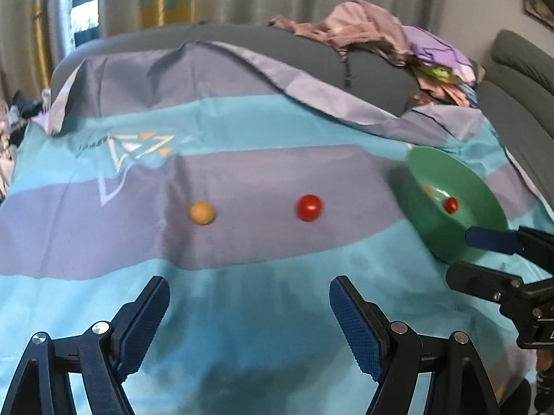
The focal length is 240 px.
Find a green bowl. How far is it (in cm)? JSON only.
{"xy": [435, 177], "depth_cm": 32.7}
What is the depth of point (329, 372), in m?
0.150
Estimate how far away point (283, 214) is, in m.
0.286
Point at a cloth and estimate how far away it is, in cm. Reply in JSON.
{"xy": [361, 23], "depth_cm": 43.7}
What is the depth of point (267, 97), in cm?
49.1
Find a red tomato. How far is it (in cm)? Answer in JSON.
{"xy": [309, 205], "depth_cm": 27.0}
